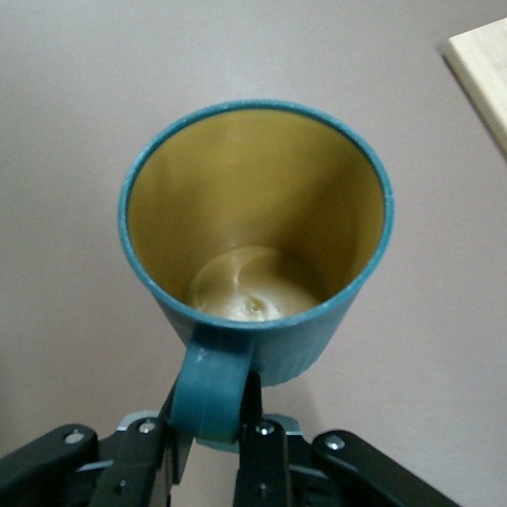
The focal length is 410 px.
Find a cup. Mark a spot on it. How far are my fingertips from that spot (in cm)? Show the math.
Where the fingertips would meet: at (217, 412), depth ≈ 16.4 cm
Cup: at (255, 211), depth ≈ 18.6 cm
Forward = object depth - fingertip depth = 18.6 - 16.4 = 2.2 cm
Right of the fingertips ≈ 1.6 cm
Down from the fingertips ≈ -8.3 cm
Total distance = √(forward² + right² + down²) = √(2.2² + 1.6² + (-8.3)²) = 8.7 cm
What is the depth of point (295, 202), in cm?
17.5
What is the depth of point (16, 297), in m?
0.333
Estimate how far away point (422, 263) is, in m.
0.311
